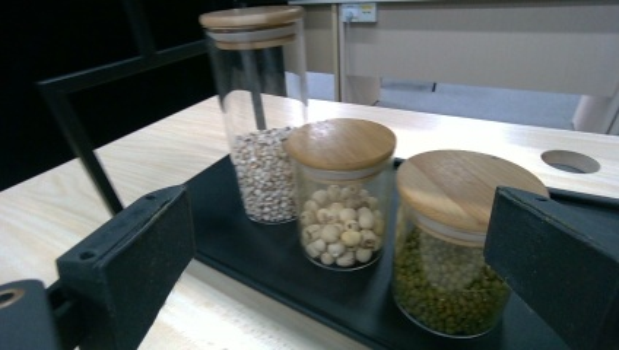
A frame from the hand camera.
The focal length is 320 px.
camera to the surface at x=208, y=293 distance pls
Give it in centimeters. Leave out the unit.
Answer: 24.0
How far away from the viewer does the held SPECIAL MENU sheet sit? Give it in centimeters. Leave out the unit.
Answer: Can't see any held SPECIAL MENU sheet.
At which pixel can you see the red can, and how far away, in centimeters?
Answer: Not found.
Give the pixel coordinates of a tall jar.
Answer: x=264, y=115
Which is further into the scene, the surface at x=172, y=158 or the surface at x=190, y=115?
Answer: surface at x=190, y=115
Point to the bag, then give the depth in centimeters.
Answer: Not found.
